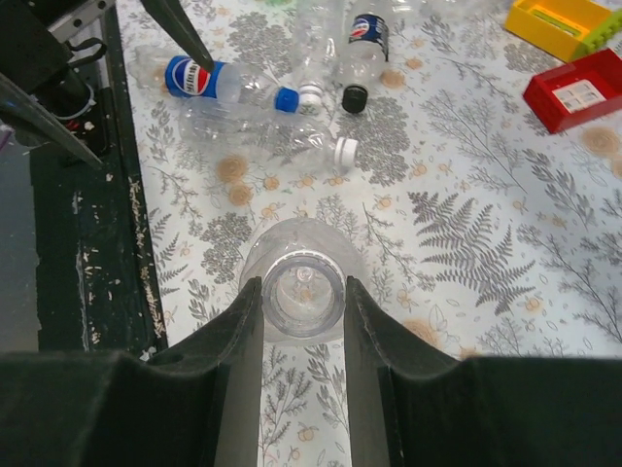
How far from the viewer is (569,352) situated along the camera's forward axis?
343 mm

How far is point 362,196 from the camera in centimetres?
43.3

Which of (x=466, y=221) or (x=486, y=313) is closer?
(x=486, y=313)

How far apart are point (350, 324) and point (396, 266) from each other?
0.30 meters

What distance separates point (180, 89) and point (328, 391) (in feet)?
1.31

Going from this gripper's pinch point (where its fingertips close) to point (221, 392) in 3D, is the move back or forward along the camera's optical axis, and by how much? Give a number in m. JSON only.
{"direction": "back", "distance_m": 0.088}

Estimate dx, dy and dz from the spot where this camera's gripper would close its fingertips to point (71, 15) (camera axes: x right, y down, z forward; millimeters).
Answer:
(-152, -161, 91)

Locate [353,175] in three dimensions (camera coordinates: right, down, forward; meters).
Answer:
(0.049, -0.072, 0.446)

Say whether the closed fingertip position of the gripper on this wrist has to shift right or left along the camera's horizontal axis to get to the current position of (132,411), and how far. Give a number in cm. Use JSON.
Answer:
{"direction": "left", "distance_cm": 1.7}

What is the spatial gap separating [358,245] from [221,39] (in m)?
0.39

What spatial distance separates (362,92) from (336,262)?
34.9cm

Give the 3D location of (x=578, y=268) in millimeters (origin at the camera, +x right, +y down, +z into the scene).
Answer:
(263, 30, 372)

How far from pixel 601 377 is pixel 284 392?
35.8 centimetres

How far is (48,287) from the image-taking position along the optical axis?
0.44 m

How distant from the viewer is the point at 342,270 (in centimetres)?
15.2

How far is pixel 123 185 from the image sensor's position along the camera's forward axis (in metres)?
0.49

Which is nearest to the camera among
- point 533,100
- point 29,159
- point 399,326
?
point 399,326

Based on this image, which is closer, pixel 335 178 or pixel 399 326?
pixel 399 326

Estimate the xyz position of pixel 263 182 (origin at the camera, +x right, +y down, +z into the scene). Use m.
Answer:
(-0.057, -0.066, 0.458)

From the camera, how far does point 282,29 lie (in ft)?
1.84

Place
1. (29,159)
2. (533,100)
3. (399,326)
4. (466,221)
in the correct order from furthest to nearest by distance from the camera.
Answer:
(29,159)
(533,100)
(466,221)
(399,326)

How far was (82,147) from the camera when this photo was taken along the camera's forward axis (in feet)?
0.73

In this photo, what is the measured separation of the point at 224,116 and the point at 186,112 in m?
0.06

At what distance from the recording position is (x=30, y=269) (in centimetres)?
45.2

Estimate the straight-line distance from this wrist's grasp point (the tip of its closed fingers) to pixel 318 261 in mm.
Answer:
11

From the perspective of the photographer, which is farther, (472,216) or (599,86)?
(599,86)

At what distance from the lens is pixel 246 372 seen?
0.284 feet
